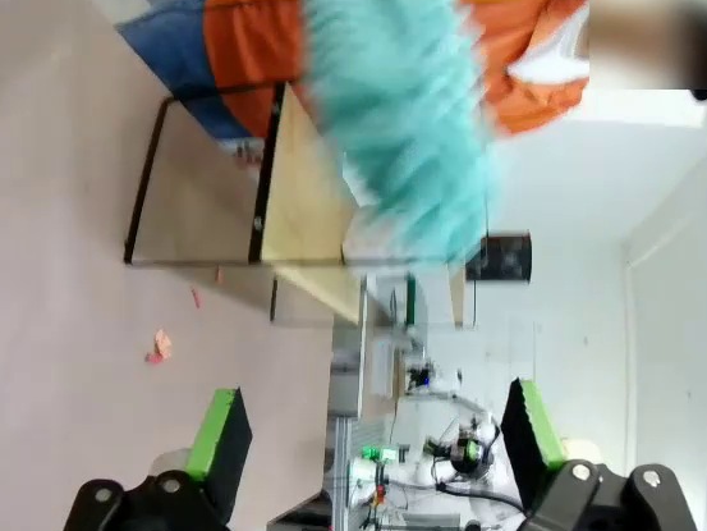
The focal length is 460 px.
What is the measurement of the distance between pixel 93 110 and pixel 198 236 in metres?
0.23

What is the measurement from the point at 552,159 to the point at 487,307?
1.34 metres

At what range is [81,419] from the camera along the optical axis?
1.182ft

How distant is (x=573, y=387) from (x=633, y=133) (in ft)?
6.31

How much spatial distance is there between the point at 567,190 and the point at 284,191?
120.66 inches

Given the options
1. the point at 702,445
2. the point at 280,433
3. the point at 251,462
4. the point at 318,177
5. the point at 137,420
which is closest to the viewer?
the point at 137,420

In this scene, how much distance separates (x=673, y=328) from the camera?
2.60 m

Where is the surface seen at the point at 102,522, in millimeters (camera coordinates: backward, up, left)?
(-76, -53, 53)

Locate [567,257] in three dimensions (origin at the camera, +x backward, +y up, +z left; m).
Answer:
(-3.578, 0.074, -1.784)

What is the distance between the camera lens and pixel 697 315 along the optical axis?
2298 millimetres

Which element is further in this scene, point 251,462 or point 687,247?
point 687,247

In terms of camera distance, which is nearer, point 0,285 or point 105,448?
point 0,285

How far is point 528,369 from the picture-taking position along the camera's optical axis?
333.5 cm

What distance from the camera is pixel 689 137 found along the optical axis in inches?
89.15

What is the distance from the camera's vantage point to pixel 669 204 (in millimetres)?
2800

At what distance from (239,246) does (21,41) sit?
45.7cm

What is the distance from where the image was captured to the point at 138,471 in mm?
430

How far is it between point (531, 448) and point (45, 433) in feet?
1.26

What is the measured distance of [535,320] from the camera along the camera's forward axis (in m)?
3.46

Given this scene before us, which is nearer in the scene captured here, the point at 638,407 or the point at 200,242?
the point at 200,242

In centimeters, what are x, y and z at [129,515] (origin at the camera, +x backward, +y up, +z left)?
(-8.5, -5.5, 5.1)

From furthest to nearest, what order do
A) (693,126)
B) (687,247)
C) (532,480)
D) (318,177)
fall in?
(687,247), (693,126), (318,177), (532,480)

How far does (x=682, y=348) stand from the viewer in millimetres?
2441
